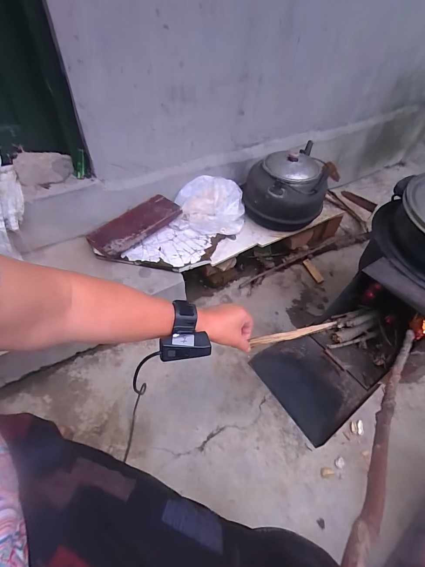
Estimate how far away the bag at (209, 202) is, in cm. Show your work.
Edges: (174, 202), (242, 202)
Physical size ≈ 22.2 cm
Size in the image = 242 - 174 = 68 px
Focal length ≈ 300 px
Depth = focal length · physical size / size in the image = 300 · 22.2 / 68 = 97.9 cm
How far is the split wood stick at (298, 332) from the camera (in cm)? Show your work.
Edges: (249, 343), (335, 325)
Physical size ≈ 18.5 cm
Size in the image = √((335 - 249)² + (343 - 325)²) = 88 px
Depth = focal length · physical size / size in the image = 300 · 18.5 / 88 = 63.1 cm
